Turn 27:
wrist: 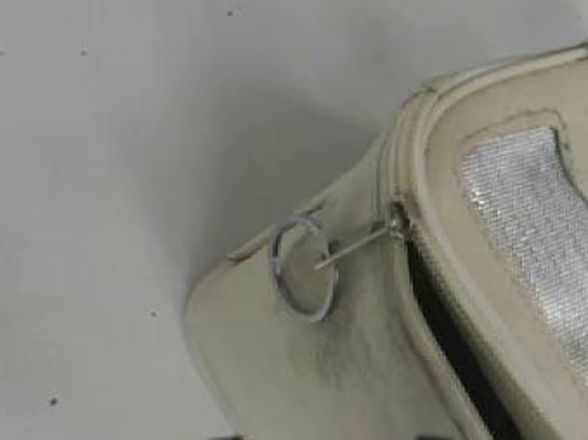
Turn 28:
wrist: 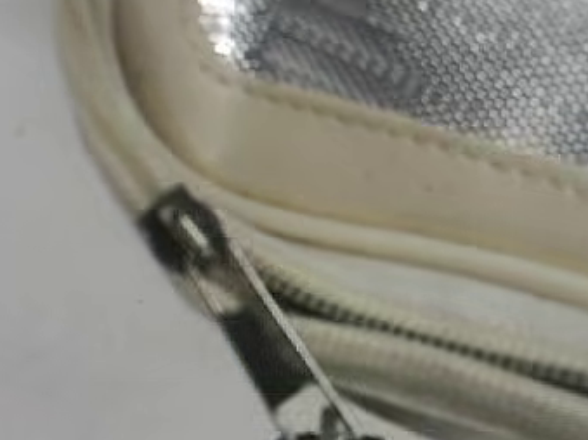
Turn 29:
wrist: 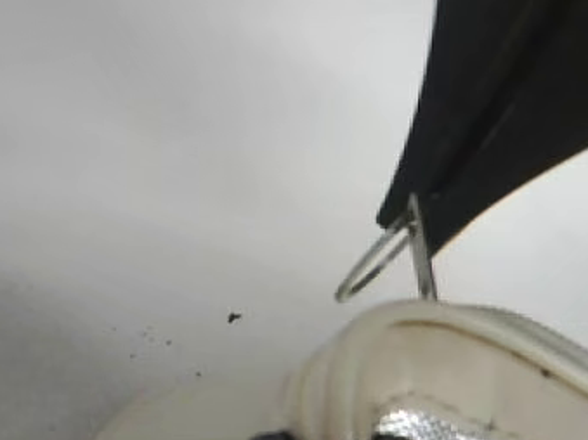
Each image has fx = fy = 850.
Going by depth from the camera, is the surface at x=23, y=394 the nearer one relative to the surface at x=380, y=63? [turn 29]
Yes

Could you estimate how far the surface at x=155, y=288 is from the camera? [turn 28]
Around 244 mm

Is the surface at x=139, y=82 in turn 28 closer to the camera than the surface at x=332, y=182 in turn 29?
Yes

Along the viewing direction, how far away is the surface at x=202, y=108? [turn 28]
Around 106 mm

